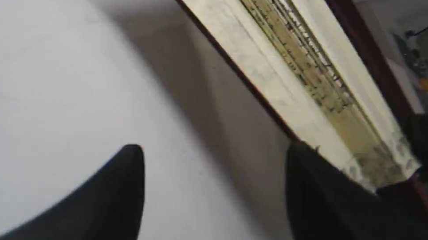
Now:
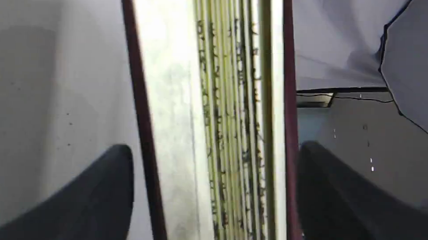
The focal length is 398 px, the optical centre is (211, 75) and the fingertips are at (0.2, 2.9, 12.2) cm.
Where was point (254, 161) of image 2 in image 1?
[293, 25]
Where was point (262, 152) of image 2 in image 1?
[294, 17]
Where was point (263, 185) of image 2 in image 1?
[306, 35]
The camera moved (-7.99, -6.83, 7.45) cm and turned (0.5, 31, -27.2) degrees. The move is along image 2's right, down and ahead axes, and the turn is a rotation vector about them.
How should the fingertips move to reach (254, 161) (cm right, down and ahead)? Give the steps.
In image 1: (293, 25)
Lens distortion: small
With the camera's turn undone = (293, 25) rotated by (-0.5, -31, 27.2) degrees = (94, 19)
Shift in x = 94 - 254 = -160 px
Pixels from centre = 94 - 211 = -117 px
Depth = (focal length * move right - pixels from centre * move ahead) / shift = (398 * (-7.99) - (-117) * 7.45) / (-160) = (-3180.02 - (-871.65)) / (-160) = -2308.37 / (-160) = 14.4 cm
Right of the camera = (x - centre x) * depth / focal length = (254 - 211) * 14.4 / 398 = 1.6 cm
Down from the camera = (y - centre y) * depth / focal length = (161 - 75) * 14.4 / 398 = 3.1 cm
From the fingertips = (right, down, depth) - fingertips = (1.6, 3.1, 14.4) - (0.2, 2.9, 12.2) = (1.4, 0.2, 2.2) cm
Is that point where the fingertips would close? no
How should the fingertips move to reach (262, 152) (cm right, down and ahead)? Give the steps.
In image 1: (294, 17)
Lens distortion: small
With the camera's turn undone = (294, 17) rotated by (-0.5, -31, 27.2) degrees = (98, 13)
Shift in x = 98 - 262 = -164 px
Pixels from centre = 98 - 211 = -113 px
Depth = (focal length * move right - pixels from centre * move ahead) / shift = (398 * (-7.99) - (-113) * 7.45) / (-164) = (-3180.02 - (-841.85)) / (-164) = -2338.17 / (-164) = 14.3 cm
Right of the camera = (x - centre x) * depth / focal length = (262 - 211) * 14.3 / 398 = 1.8 cm
Down from the camera = (y - centre y) * depth / focal length = (152 - 75) * 14.3 / 398 = 2.8 cm
From the fingertips = (right, down, depth) - fingertips = (1.8, 2.8, 14.3) - (0.2, 2.9, 12.2) = (1.6, -0.1, 2.1) cm
Is that point where the fingertips would close? no
